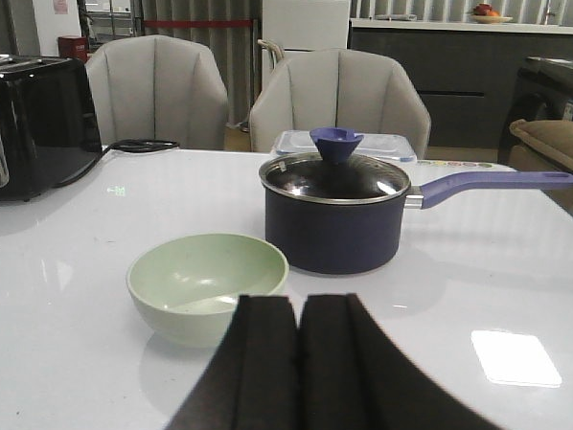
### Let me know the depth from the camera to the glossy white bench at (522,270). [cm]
It's 53.2 centimeters away.

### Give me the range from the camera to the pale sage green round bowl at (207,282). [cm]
It's 47.6 centimeters away.

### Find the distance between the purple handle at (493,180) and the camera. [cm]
Close to 51.0 centimeters.

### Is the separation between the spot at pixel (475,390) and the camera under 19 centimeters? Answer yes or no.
No.

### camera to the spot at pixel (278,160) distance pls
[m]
About 0.562 meters.

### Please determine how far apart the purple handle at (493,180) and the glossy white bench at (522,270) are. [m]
That's roughly 0.109 meters.

